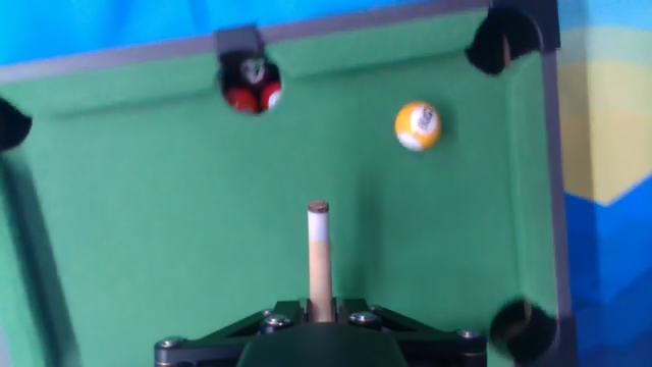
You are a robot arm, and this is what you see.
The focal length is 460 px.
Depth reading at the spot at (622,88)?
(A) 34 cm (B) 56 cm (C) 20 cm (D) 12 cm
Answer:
A
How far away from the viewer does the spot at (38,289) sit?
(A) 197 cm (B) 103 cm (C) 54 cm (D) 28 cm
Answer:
D
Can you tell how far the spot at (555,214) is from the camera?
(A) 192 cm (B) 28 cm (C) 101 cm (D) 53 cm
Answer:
B
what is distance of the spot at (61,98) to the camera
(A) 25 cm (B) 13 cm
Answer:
A
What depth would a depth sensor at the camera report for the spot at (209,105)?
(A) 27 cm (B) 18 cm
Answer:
A
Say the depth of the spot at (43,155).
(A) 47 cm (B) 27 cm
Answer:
B
